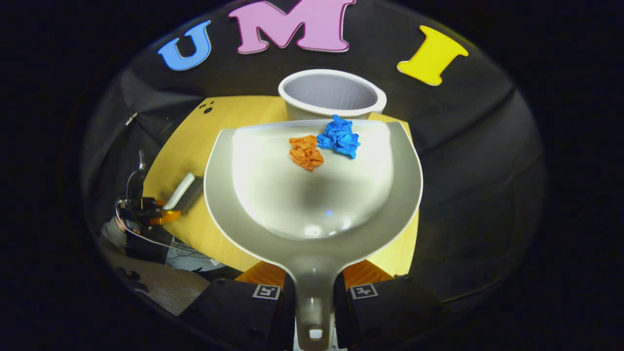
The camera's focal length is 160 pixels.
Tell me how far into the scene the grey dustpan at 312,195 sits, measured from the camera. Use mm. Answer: 156
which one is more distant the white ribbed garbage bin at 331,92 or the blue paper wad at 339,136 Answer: white ribbed garbage bin
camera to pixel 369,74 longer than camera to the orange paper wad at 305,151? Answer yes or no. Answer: Yes
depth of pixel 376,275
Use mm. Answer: 80
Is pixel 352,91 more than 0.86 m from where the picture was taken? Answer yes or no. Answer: No
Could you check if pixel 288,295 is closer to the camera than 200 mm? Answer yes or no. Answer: Yes
